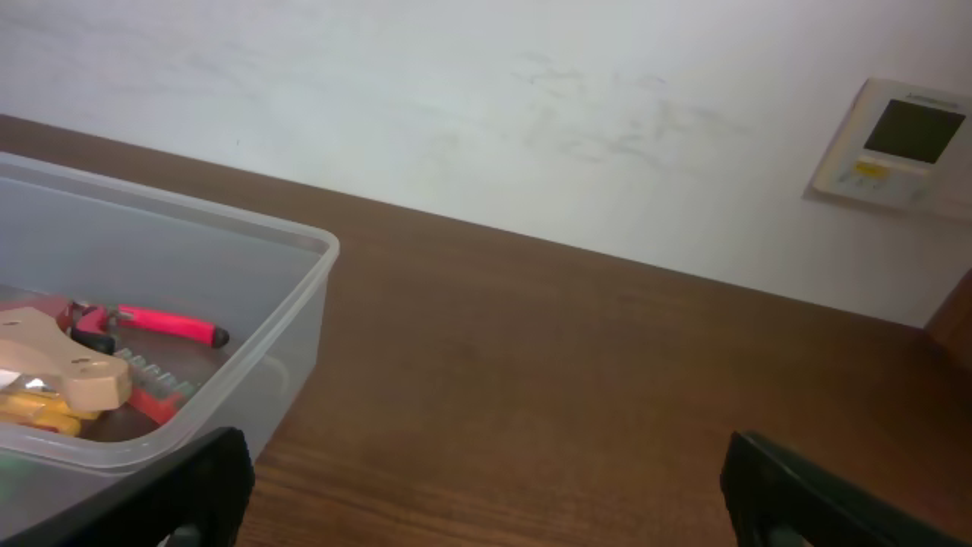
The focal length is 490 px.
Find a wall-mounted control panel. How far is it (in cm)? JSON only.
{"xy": [896, 145], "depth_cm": 52.4}
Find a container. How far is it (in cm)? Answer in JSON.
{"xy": [281, 328], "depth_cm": 23.4}
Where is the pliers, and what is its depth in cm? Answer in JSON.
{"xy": [160, 322], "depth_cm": 33.8}
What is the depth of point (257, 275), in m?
0.329
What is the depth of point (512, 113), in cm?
56.9
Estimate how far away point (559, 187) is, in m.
0.604
